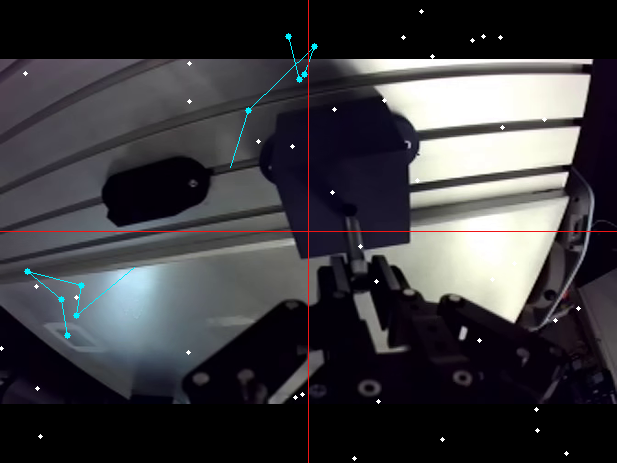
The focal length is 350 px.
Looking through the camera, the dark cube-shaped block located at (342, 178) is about 7.5 inches away.
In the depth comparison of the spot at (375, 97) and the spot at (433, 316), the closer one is the spot at (433, 316).
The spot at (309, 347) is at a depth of 5.2 inches.
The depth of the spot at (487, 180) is 10.7 inches.
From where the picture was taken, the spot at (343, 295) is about 5.4 inches away.
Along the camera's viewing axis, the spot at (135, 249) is 13.4 inches out.
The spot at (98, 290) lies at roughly 15.0 inches from the camera.
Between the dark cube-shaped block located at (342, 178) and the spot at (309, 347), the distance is 3.8 inches.
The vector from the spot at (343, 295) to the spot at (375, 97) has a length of 5.9 inches.
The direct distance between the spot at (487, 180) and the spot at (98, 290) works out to 17.3 inches.
